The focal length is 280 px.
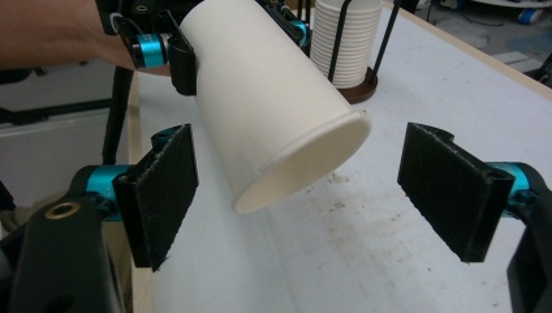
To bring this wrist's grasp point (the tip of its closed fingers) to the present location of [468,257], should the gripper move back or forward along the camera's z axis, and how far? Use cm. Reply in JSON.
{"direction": "back", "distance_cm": 3.5}

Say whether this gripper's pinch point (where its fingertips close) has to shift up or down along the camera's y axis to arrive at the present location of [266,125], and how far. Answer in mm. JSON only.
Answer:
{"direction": "up", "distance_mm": 18}

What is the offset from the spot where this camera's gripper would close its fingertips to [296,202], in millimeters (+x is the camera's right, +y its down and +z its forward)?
(10, 36, 144)

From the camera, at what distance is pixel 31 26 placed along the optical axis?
0.761ft

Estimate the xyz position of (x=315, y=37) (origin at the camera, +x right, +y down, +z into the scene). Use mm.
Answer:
(48, -143, 341)

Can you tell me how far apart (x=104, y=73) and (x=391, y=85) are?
1.611 metres

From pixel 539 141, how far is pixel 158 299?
1.354ft

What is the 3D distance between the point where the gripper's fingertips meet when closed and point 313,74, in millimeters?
41

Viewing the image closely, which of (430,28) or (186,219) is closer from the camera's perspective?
(186,219)

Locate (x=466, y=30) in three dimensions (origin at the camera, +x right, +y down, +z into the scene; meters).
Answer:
(1.467, -0.963, 2.156)

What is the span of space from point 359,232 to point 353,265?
0.029 m

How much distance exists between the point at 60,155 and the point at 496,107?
1.388m

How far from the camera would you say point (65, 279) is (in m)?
0.046

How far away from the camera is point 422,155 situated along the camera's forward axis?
9.4 centimetres

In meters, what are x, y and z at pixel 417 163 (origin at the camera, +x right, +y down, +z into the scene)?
(0.048, 0.003, 0.096)

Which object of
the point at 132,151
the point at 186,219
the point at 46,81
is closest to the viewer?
the point at 186,219

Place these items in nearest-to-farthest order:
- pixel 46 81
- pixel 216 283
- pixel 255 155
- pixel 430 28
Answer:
pixel 255 155 → pixel 216 283 → pixel 430 28 → pixel 46 81

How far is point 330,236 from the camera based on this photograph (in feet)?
0.764

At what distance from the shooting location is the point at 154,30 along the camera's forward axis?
0.468 ft

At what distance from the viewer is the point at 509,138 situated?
1.042ft

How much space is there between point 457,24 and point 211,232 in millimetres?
2754

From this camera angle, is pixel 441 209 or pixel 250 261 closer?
pixel 441 209

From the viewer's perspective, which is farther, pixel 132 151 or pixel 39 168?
pixel 39 168

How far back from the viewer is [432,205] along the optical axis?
89 mm

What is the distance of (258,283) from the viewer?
0.207 metres

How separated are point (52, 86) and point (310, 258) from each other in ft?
5.699

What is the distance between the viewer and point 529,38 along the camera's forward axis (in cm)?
206.4
